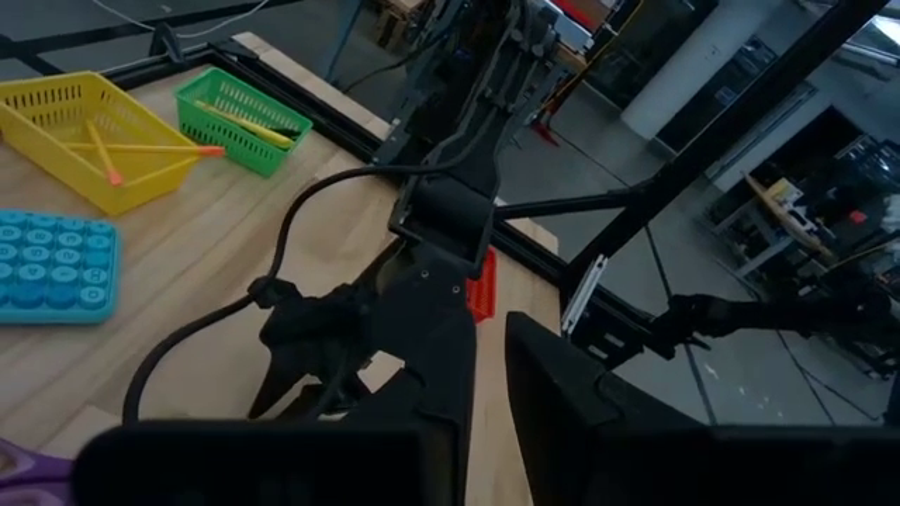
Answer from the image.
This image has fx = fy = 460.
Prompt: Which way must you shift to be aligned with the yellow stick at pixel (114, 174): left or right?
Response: Left.

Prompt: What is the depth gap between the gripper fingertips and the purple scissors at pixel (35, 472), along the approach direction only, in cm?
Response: 13.2 centimeters.

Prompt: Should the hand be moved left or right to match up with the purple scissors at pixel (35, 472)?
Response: Left.

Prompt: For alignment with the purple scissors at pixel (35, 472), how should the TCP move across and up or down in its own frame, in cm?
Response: Left: 28.3 centimeters, down: 17.8 centimeters.

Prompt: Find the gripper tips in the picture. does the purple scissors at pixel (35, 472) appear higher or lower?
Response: Lower.

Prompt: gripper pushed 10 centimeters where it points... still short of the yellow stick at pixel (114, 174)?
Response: Yes.

